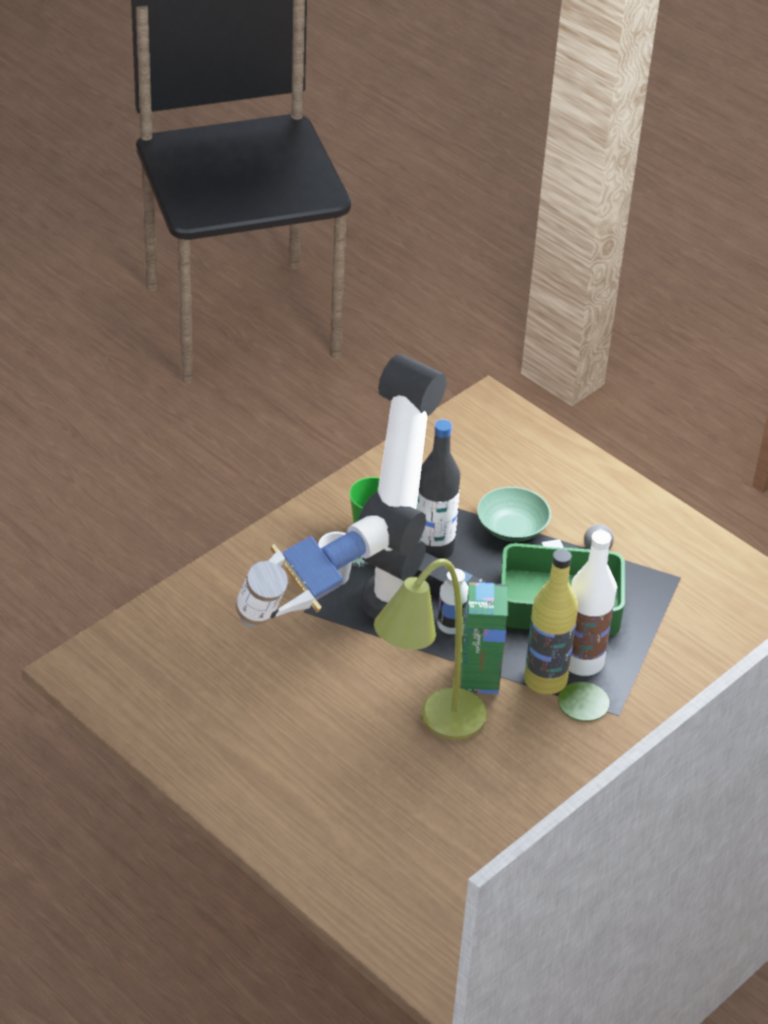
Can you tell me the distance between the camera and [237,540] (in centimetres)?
410.0

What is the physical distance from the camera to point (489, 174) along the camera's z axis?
6.134 metres

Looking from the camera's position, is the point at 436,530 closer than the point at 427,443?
Yes

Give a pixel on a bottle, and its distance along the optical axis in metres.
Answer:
(448, 604), 3.898 metres

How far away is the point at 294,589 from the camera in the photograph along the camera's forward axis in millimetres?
4013

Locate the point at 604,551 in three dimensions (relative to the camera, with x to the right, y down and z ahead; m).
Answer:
(0.370, 0.066, 3.713)

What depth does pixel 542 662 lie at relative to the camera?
379.9 cm

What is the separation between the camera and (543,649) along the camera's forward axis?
377.8 cm

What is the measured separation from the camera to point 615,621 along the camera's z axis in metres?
3.937

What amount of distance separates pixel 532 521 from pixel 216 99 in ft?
5.662

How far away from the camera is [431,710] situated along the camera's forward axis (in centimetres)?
379.0

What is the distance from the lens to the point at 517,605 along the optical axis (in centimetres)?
392.4

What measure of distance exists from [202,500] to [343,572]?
3.890 feet

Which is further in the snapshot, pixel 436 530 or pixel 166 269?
pixel 166 269

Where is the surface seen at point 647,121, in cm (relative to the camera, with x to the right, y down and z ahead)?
(75.7, -112.2, 636.2)

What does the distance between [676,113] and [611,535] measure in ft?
8.662

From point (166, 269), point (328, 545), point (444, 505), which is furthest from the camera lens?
point (166, 269)

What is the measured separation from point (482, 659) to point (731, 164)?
2.843 m
